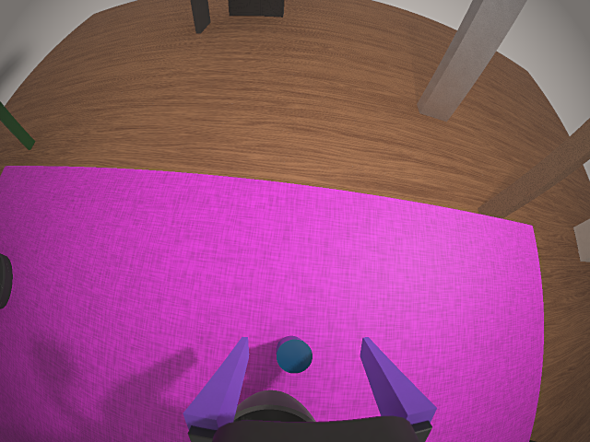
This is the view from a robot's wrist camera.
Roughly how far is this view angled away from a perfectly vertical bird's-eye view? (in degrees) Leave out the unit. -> 23
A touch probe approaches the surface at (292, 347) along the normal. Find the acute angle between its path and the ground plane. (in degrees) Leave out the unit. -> 90
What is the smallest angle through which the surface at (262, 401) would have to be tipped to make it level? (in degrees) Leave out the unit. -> 88
